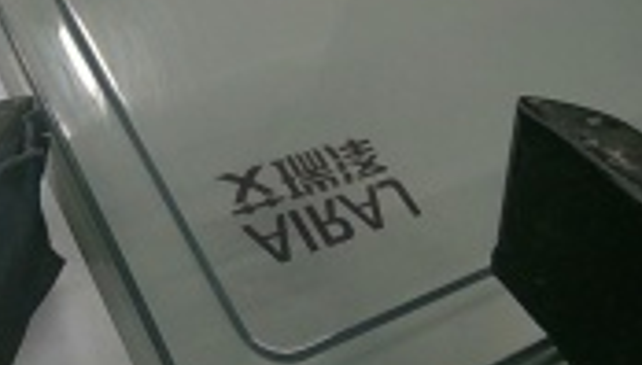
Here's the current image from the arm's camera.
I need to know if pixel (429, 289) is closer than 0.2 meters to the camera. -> Yep.
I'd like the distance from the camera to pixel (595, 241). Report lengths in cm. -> 8.2 centimeters.
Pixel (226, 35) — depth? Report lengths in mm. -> 127 millimeters.
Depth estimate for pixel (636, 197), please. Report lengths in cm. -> 7.6 centimeters.
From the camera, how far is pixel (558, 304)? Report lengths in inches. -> 3.5 inches.
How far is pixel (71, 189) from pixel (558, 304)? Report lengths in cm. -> 5.7 centimeters.
